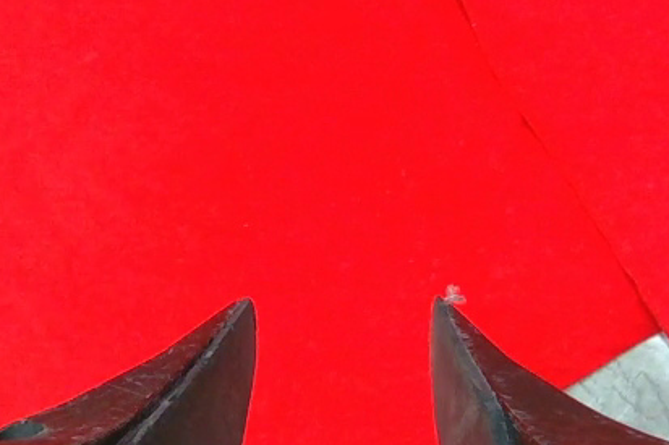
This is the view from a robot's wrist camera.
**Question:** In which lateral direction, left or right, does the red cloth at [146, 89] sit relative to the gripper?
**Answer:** left

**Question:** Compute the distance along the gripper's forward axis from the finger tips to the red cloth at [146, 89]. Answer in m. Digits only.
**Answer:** 0.144

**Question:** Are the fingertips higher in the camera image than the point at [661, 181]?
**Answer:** no

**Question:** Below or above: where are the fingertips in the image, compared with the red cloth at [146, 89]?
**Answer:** below

